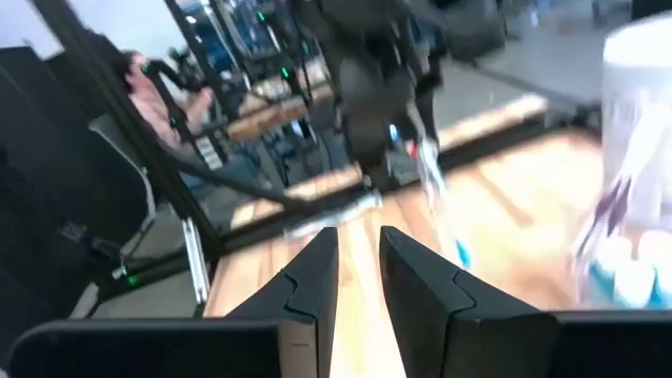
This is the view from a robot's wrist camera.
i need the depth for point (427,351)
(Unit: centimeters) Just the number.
7.5

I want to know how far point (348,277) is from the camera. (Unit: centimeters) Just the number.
53.1

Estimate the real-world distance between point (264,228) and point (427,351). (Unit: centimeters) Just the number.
66.3

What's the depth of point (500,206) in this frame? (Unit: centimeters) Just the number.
53.8

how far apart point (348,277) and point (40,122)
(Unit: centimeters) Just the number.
321.5

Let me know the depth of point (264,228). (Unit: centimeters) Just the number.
71.6

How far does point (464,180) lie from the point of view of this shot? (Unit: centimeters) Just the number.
62.8

